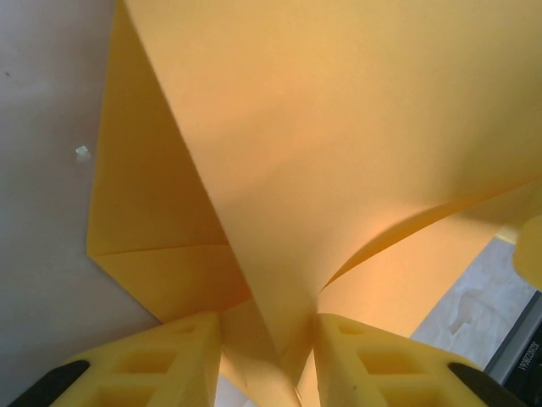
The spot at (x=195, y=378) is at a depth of 2.5 inches.
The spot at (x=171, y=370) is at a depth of 2.4 inches.
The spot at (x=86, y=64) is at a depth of 2.7 inches.
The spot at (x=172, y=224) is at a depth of 3.0 inches.
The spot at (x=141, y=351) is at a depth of 2.7 inches.
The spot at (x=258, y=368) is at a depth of 3.8 inches.
